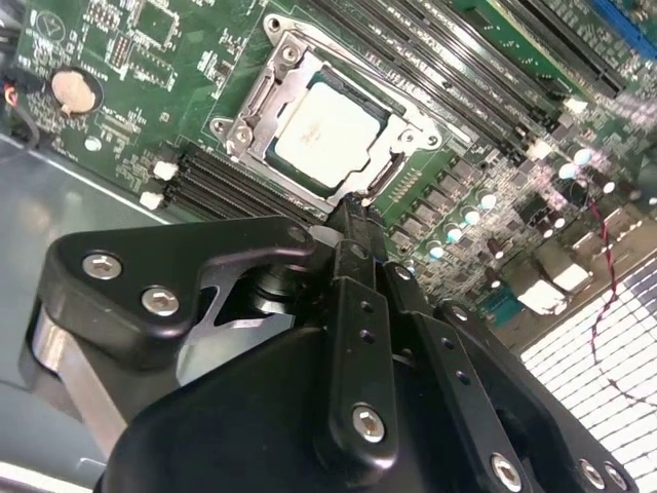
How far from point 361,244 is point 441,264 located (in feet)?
0.457

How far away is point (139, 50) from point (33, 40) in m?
0.049

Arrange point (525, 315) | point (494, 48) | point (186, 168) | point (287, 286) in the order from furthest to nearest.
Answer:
point (525, 315) > point (186, 168) > point (494, 48) > point (287, 286)

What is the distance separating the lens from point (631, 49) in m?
0.183

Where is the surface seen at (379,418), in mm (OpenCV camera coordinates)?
(8, 28, 65)

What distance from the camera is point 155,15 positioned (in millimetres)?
181

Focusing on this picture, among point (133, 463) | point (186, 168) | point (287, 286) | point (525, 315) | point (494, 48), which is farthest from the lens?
point (525, 315)

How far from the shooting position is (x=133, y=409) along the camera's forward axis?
62 mm

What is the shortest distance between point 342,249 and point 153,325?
64mm

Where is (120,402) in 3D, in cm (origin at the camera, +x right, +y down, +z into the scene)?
(-3.2, 2.4, 6.2)

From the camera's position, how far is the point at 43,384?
0.075m

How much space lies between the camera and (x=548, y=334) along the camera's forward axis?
23.1 cm

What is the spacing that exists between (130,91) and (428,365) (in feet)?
0.630

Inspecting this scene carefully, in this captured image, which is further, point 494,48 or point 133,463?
point 494,48

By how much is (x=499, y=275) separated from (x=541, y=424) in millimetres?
178

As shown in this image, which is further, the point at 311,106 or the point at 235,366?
the point at 311,106

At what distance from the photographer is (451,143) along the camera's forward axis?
21.0 centimetres

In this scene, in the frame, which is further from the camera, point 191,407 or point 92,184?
point 92,184

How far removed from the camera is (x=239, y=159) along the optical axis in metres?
0.215

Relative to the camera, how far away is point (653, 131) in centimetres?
20.4

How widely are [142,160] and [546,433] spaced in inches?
8.48

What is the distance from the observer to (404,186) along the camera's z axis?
22.3cm

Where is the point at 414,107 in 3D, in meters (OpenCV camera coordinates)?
(0.043, -0.067, 0.199)
